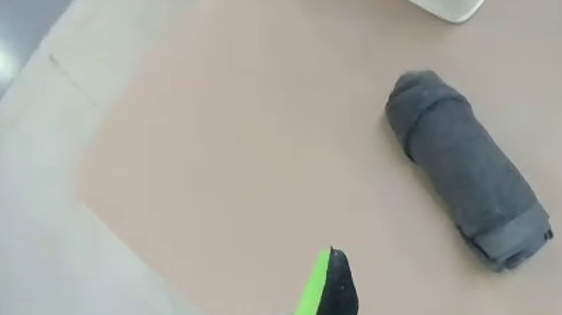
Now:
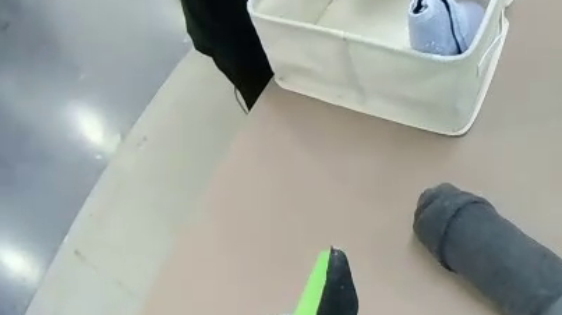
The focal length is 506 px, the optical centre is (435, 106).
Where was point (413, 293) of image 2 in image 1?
[368, 173]
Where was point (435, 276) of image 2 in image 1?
[395, 161]
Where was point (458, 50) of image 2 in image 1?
out of view
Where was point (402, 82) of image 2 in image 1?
out of view
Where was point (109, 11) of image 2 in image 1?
out of view
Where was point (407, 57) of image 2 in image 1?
out of view
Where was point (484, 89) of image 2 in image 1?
out of view
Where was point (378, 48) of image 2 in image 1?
out of view
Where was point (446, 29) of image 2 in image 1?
out of view
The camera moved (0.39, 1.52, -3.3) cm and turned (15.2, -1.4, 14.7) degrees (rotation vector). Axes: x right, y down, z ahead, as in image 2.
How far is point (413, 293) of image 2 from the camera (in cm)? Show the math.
In image 1: (368, 173)
Lens distortion: too large to triangulate
Depth ~ 51.0 cm
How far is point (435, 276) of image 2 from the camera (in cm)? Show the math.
In image 1: (395, 161)
Lens distortion: too large to triangulate
Depth ~ 51.9 cm
